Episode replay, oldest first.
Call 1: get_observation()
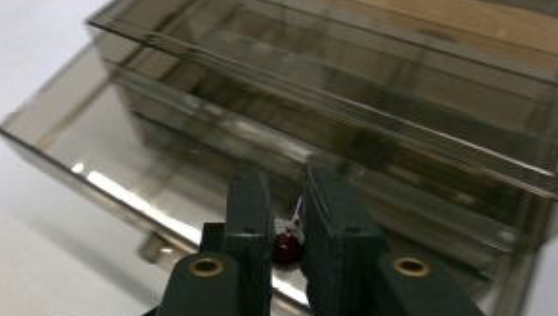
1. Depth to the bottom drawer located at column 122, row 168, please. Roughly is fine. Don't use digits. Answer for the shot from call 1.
two hundred eighty-five millimetres
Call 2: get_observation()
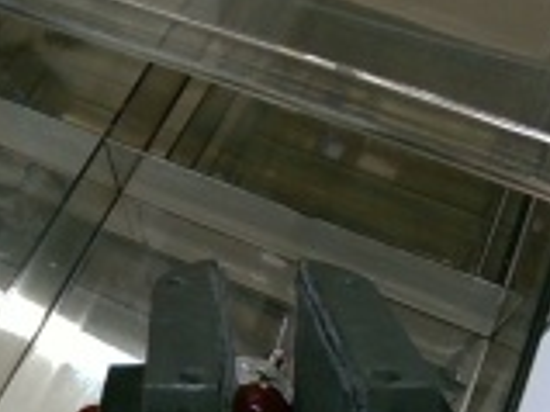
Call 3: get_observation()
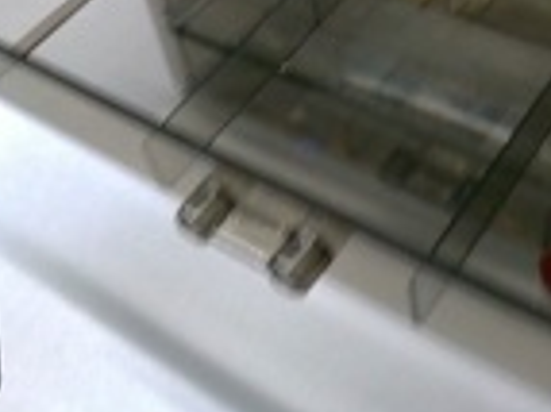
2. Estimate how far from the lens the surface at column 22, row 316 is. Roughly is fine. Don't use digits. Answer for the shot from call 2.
two hundred four millimetres
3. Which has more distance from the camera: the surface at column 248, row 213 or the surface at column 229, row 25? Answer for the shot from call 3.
the surface at column 229, row 25
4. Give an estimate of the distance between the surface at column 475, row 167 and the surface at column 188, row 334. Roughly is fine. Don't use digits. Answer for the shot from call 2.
fifty millimetres
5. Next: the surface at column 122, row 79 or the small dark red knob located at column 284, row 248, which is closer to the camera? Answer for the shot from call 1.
the small dark red knob located at column 284, row 248
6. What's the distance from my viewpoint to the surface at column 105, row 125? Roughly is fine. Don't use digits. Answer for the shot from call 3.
one hundred ninety-eight millimetres
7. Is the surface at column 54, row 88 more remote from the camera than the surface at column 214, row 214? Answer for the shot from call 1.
no
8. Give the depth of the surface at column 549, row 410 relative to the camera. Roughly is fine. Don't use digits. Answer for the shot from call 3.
two hundred twenty-five millimetres
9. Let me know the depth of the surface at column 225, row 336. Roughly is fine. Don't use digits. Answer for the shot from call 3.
two hundred fifty-seven millimetres
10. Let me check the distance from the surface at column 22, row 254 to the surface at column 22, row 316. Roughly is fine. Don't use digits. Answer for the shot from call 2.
twenty millimetres
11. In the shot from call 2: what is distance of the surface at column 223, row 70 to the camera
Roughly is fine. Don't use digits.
one hundred sixteen millimetres
